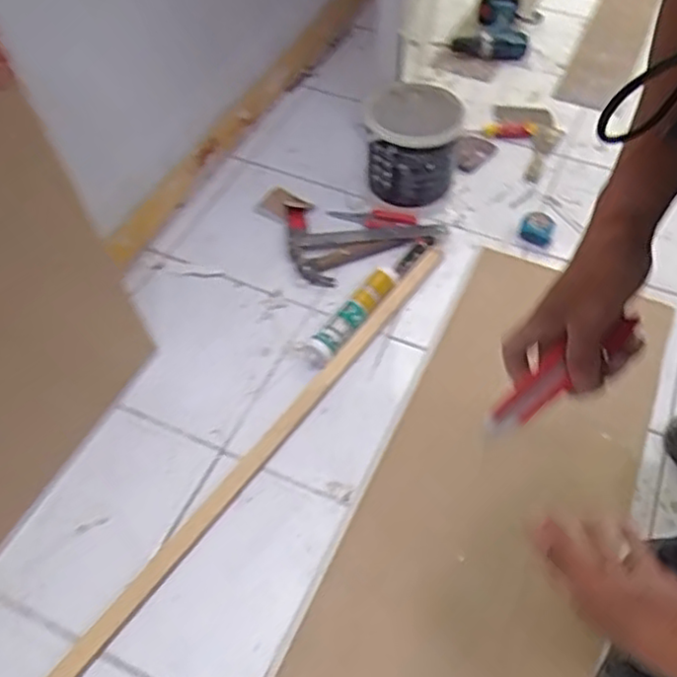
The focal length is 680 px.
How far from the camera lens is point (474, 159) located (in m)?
1.431

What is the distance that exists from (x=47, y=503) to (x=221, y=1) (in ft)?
2.391

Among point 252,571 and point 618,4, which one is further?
point 618,4

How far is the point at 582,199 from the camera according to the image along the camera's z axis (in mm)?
1370

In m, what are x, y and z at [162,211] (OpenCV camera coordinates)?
(-0.323, -0.233, 1.252)

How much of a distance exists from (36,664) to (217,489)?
0.304 meters

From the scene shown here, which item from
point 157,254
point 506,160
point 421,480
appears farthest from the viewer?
point 506,160

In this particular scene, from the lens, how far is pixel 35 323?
0.993 meters

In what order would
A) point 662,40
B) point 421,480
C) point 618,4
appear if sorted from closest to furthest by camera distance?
point 662,40
point 421,480
point 618,4

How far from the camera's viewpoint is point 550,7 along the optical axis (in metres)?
1.771

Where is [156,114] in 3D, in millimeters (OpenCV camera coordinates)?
(-261, -320, 973)

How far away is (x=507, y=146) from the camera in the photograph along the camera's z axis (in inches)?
57.33

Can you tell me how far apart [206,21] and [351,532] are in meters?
0.733

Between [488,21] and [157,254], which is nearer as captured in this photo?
[157,254]

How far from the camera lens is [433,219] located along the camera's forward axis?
1.328 metres

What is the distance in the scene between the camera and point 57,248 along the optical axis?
955 millimetres

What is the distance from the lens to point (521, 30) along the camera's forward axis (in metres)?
1.732

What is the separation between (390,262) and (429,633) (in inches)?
25.23

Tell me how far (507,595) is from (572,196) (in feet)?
2.728

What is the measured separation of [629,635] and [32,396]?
91.2 cm

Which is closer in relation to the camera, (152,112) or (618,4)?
(152,112)

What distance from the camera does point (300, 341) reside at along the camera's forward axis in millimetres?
1148

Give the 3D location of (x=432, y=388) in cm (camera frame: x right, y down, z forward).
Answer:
(15.4, 8.1, 111.2)
